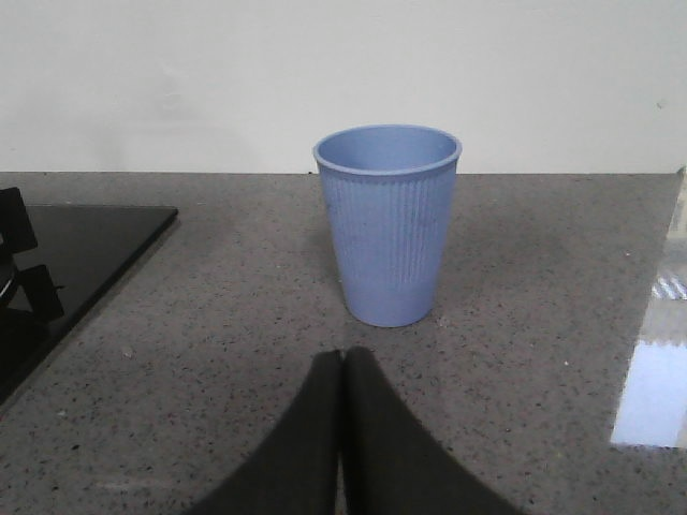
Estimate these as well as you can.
<question>how far away is the spot at (139, 56) from the spot at (123, 443)
I need it in m.</question>
<answer>About 0.395 m apart.</answer>
<question>Which is farther away in this picture, the spot at (634, 329) or the spot at (139, 56)?</question>
<answer>The spot at (139, 56), I'd say.</answer>
<question>I'd like the distance from the camera to the spot at (294, 16). I need it in m.</question>
<answer>Close to 0.477 m.</answer>
<question>Is the spot at (340, 187) further away from the camera than the spot at (483, 256)? True or false?</question>
<answer>False</answer>
<question>What depth would a depth sensor at the camera report for the spot at (508, 190) (m)?</question>
<answer>The spot at (508, 190) sits about 0.490 m away.</answer>
<question>How far off is the spot at (123, 443) from whoever took this picture (m)?</question>
<answer>I'd estimate 0.255 m.</answer>
